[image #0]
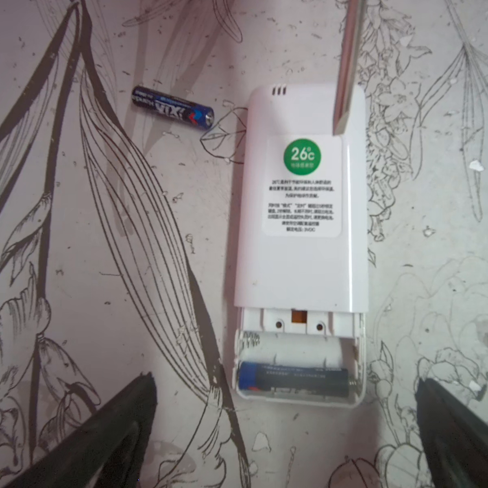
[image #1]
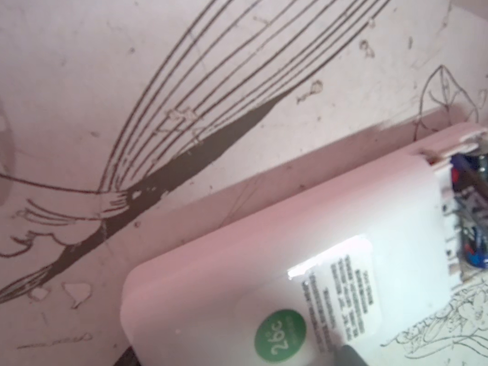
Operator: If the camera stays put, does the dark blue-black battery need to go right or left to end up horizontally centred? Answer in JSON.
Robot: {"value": "left"}
